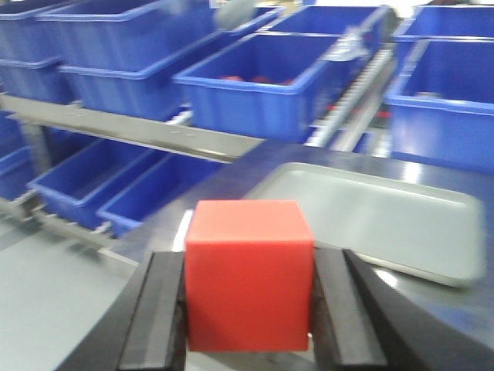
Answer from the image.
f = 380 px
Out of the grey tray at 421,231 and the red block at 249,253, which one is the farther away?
the grey tray
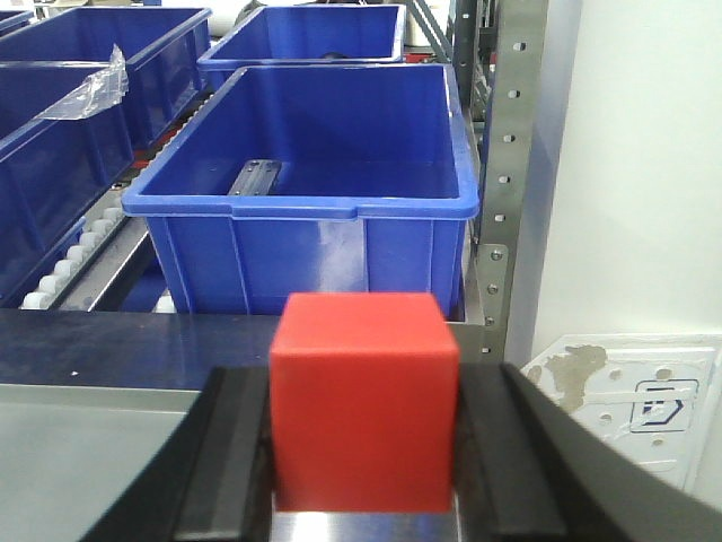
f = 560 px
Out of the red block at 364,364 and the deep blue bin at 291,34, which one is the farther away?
the deep blue bin
